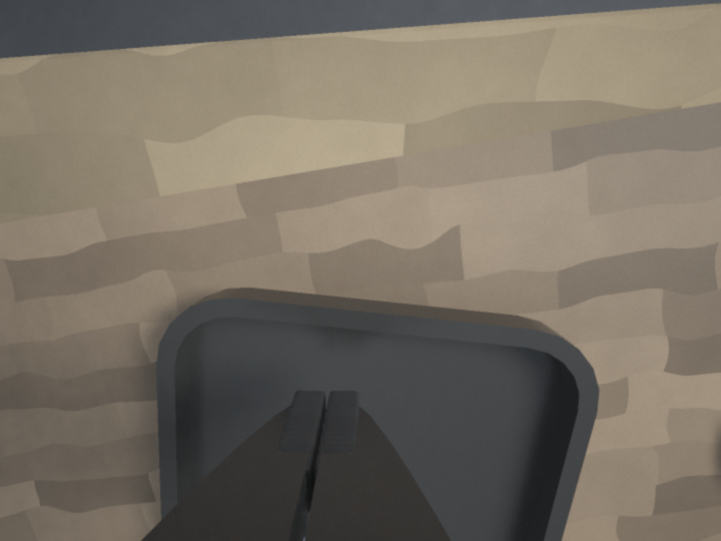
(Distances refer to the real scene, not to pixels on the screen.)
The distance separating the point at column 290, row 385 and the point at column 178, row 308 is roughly 2.0 inches.
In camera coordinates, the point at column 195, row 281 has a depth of 5.2 inches.
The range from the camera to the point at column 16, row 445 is 5.9 inches.
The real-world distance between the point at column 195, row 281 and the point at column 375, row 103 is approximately 3.5 inches.
